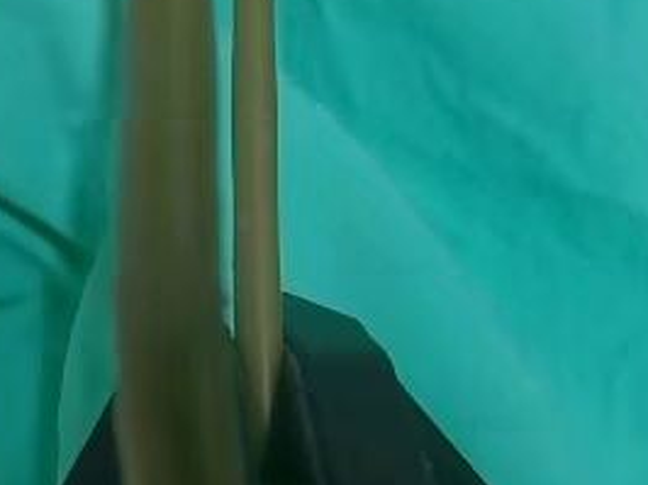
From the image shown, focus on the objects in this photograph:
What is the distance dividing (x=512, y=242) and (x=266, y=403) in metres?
0.104

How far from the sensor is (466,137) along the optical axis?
172mm

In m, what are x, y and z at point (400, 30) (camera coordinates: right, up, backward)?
(0.013, 0.037, -0.172)

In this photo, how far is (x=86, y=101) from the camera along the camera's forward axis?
141 mm

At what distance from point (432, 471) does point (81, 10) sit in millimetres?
103

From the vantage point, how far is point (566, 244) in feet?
0.559

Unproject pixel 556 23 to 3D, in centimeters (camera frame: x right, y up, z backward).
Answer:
(4.0, 3.8, -17.6)

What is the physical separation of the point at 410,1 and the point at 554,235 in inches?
1.86

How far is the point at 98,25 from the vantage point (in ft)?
0.478

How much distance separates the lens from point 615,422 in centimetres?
16.4

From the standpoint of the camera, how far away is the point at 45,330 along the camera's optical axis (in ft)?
0.447

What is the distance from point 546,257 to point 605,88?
32mm

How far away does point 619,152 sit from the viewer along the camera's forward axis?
175 mm

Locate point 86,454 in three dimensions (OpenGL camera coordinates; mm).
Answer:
(-18, -16, -72)

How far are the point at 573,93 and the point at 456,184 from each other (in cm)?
2.6

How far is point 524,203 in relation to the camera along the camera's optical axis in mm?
171

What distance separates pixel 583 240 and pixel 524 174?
0.015 meters

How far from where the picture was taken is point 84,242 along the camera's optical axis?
138mm
